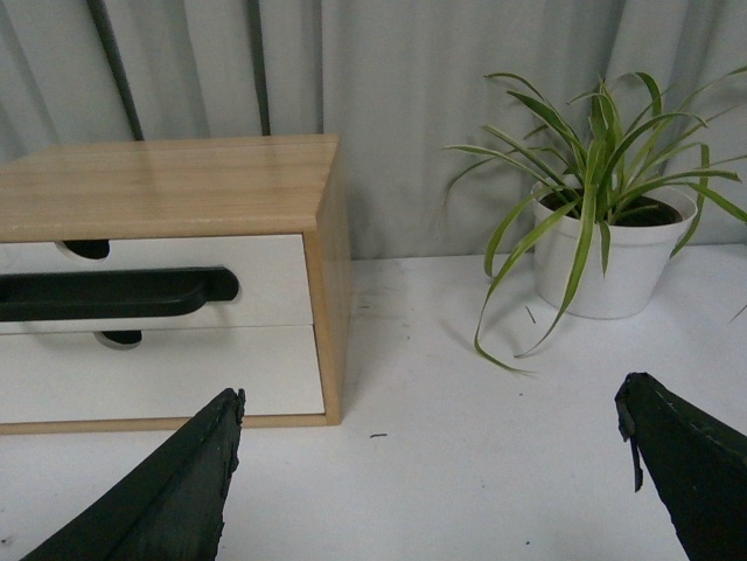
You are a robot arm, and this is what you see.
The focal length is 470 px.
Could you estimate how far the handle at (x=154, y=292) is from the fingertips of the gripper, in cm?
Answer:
29.6 cm
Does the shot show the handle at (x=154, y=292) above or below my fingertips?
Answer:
above
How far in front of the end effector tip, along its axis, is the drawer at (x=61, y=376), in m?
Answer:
0.242 m
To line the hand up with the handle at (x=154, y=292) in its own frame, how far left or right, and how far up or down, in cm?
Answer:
17.1 cm left, 10.6 cm down
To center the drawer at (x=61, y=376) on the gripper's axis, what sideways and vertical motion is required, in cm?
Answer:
29.1 cm left, 20.9 cm down
